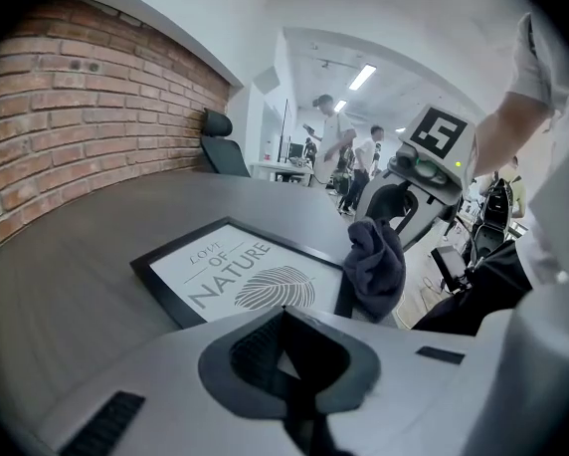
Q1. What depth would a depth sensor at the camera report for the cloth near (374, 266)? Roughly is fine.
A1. 130 mm

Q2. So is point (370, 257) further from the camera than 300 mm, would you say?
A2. No

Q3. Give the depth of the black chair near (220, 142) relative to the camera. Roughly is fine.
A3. 897 mm

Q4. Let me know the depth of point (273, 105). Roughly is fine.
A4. 1700 mm

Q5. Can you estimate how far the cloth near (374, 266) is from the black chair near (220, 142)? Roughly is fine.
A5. 1110 mm

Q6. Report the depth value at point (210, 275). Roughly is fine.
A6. 131 mm

